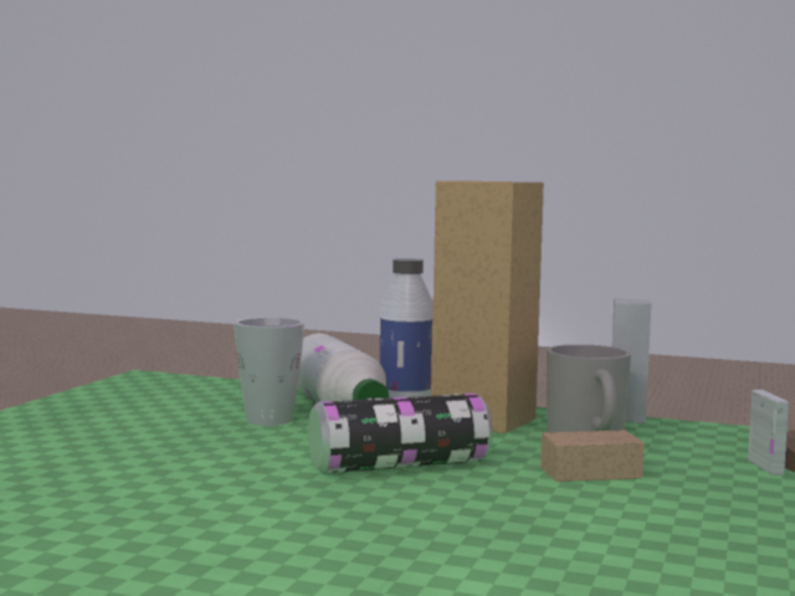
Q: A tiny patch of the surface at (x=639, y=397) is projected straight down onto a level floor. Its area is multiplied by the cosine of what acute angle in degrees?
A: about 90 deg
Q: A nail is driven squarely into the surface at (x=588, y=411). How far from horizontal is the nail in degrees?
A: about 1 deg
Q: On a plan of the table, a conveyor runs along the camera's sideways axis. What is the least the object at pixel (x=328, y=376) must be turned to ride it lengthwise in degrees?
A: about 69 deg
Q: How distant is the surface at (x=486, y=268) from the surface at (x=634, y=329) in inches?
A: about 6 inches
